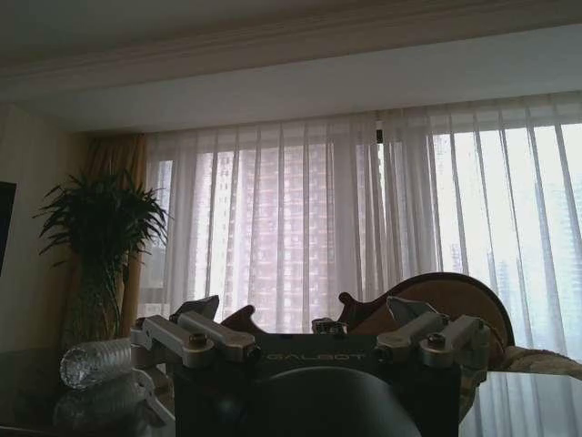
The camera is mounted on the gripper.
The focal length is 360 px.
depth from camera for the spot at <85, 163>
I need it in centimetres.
299.8 cm
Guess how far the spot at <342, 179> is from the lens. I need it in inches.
105.1 in
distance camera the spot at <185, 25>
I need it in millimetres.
2035 mm
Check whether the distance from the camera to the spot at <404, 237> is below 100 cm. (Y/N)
N
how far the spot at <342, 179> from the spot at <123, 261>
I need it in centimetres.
161.7 cm
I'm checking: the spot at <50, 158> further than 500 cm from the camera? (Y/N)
N
